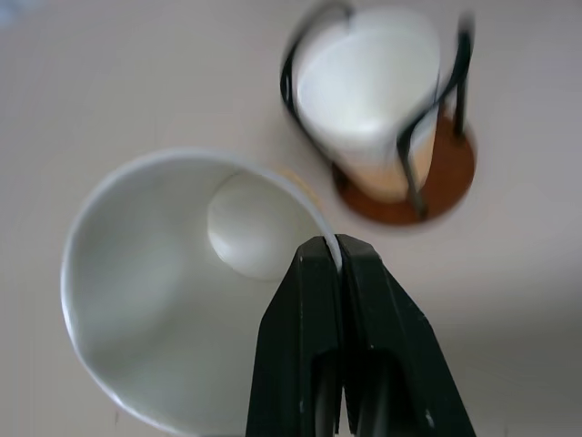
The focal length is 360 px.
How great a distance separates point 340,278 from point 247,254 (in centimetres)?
8.1

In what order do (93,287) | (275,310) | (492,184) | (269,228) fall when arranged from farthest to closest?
(492,184)
(269,228)
(93,287)
(275,310)

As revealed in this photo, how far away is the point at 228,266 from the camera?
15.6 centimetres

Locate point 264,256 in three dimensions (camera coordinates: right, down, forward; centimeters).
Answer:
(-1.2, 1.5, 15.1)

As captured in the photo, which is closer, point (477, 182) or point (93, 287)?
point (93, 287)

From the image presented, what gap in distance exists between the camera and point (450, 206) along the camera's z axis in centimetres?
25.0

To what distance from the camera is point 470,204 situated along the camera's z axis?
0.821 ft

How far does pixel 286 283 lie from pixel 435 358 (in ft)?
0.10

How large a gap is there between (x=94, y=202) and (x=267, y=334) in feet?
0.17

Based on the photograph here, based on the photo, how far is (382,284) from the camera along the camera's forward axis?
70mm

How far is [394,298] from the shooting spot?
0.07 m

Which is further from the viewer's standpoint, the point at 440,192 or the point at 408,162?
the point at 440,192

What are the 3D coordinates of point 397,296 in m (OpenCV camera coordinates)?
(0.020, 0.014, 0.068)

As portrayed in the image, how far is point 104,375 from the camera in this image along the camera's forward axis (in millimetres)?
87

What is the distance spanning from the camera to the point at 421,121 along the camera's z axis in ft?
0.56

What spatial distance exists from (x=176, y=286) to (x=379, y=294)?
0.09m

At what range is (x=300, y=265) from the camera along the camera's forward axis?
0.246ft

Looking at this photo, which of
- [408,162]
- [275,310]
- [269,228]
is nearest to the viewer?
[275,310]

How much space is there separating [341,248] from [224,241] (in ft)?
0.27

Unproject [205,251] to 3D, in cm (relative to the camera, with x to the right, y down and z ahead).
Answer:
(-3.6, 1.3, 15.1)

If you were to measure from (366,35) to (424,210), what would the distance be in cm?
12.2

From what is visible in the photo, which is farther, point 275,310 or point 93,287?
point 93,287

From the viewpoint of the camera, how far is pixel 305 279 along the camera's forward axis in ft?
0.23
